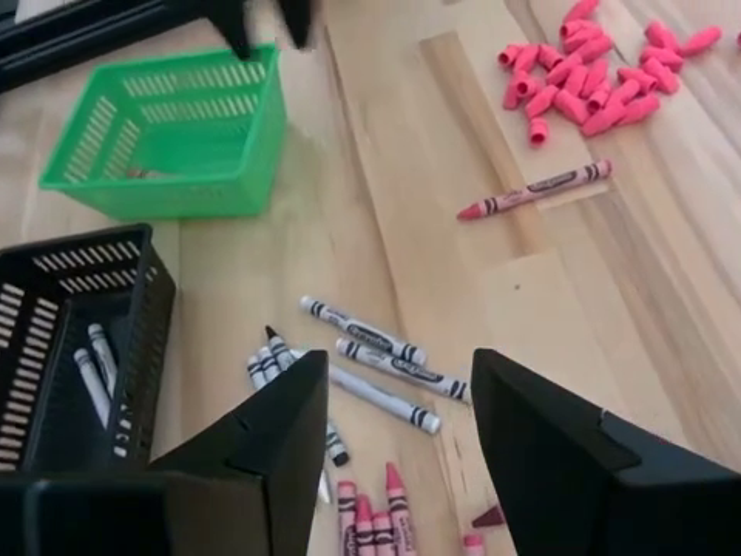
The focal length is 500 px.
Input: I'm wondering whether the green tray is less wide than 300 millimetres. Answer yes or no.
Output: Yes.
